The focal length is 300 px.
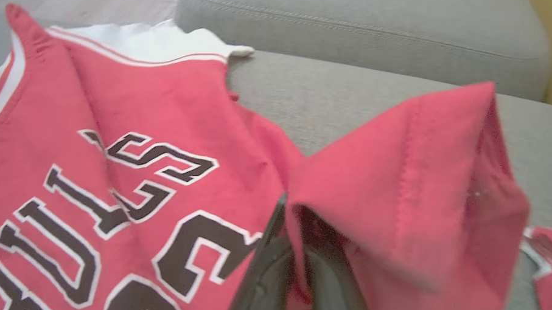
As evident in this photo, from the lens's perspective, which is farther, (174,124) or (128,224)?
(174,124)

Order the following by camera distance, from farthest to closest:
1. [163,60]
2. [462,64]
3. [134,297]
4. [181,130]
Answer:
[462,64] > [163,60] > [181,130] > [134,297]

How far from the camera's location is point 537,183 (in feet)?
0.663

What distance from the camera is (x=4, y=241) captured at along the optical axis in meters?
0.151

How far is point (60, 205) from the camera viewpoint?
15.5 cm

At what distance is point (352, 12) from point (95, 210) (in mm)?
396

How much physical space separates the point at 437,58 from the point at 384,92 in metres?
0.215

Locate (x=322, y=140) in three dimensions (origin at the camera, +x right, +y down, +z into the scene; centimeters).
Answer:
(3.4, -1.0, 21.7)

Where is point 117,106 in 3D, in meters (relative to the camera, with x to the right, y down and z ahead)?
(-0.110, -0.034, 0.218)

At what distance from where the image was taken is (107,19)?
1.030 meters

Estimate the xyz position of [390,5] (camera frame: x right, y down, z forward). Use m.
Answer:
(0.157, -0.204, 0.413)

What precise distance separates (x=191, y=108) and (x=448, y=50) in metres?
0.377

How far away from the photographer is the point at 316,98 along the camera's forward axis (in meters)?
0.253

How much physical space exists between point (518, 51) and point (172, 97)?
1.529 feet

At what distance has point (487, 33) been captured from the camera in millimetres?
408

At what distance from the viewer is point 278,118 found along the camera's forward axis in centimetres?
23.1

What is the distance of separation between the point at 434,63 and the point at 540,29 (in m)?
0.178

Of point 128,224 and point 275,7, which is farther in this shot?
point 275,7

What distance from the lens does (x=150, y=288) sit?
129mm

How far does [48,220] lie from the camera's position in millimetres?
151

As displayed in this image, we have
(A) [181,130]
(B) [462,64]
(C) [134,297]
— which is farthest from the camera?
(B) [462,64]

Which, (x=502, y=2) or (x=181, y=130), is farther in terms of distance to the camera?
(x=502, y=2)

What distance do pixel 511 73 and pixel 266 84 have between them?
0.378 metres
